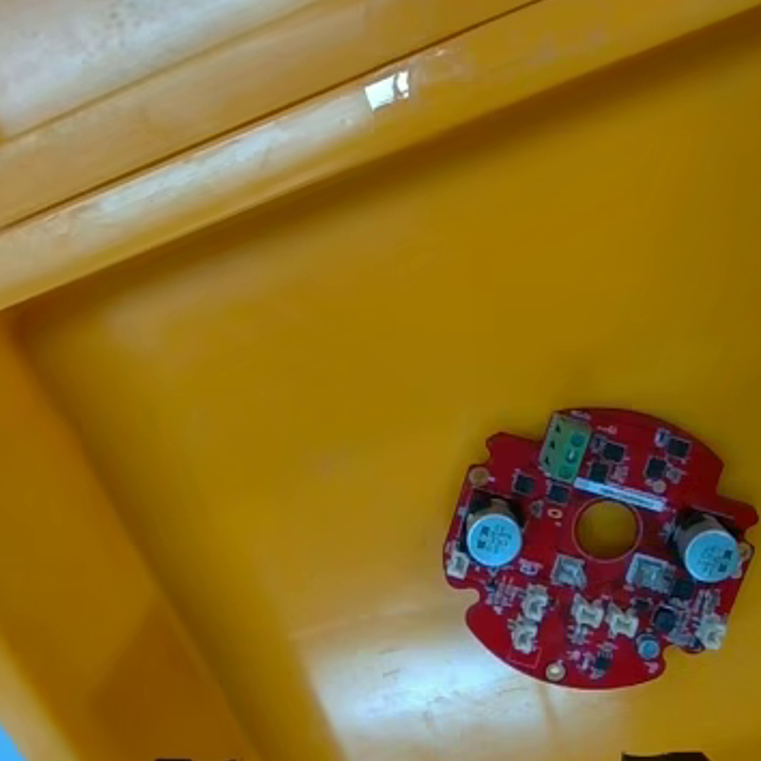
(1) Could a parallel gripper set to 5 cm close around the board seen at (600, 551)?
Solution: no
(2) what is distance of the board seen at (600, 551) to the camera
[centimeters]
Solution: 26.0 cm
